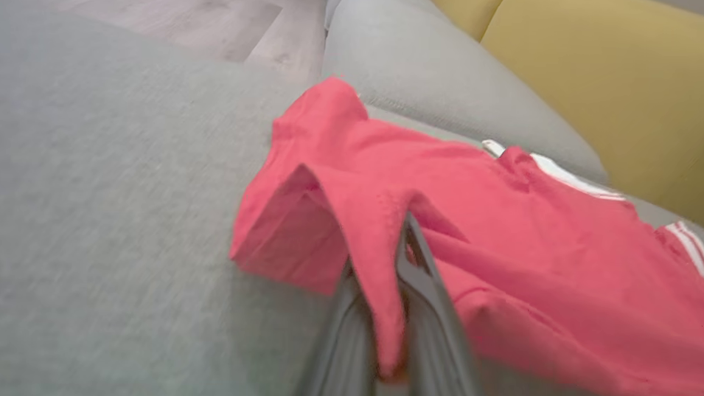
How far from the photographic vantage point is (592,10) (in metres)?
0.91

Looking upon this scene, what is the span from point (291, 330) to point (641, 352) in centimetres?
18.6

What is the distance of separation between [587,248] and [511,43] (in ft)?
4.03

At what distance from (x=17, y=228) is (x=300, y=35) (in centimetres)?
183.7

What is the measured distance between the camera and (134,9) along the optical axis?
52.74 inches

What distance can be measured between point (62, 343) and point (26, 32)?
0.27 m

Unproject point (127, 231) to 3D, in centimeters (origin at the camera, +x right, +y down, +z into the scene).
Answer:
(-9.5, 1.4, 16.3)

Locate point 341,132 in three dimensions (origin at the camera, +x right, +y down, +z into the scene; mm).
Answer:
(-7, -49, 273)

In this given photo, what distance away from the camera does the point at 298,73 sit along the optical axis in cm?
140.4

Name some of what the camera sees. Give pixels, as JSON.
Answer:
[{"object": "red cloth", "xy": [506, 259]}]

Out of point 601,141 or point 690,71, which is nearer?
point 690,71

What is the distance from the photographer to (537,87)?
1041 millimetres

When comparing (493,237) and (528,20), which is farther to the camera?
(528,20)

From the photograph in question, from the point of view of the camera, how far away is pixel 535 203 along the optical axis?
0.30 meters

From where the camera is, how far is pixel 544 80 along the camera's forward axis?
1.02m

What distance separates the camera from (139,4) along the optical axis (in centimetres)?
140.5

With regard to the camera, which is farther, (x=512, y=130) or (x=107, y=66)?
(x=512, y=130)

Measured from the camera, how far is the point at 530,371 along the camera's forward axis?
16.9 centimetres
